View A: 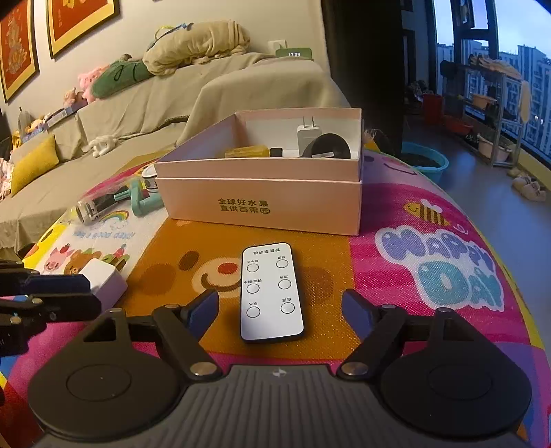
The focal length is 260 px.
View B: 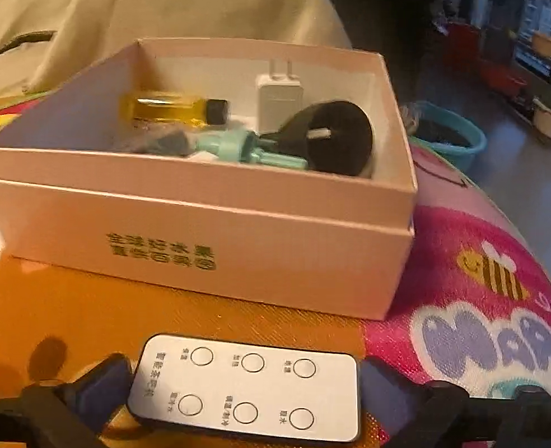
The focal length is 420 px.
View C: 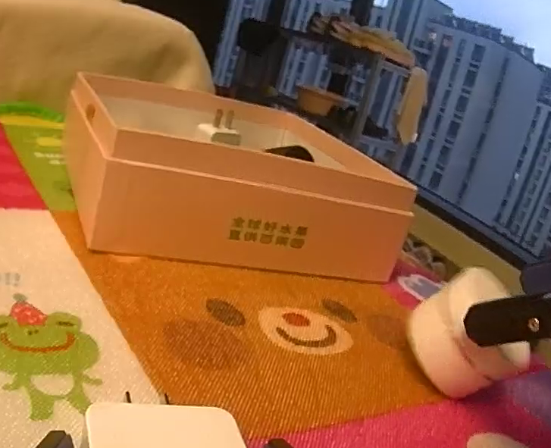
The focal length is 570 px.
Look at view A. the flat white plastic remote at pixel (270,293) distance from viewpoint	17.0 cm.
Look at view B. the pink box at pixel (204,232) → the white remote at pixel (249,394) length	6.7 cm.
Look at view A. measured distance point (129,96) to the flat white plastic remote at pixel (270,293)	132.7 cm.
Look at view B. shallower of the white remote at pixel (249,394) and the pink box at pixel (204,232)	The white remote.
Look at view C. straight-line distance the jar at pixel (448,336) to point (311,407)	7.5 cm.
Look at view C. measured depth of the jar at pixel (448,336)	25.2 cm.
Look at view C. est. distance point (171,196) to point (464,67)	263.9 cm.
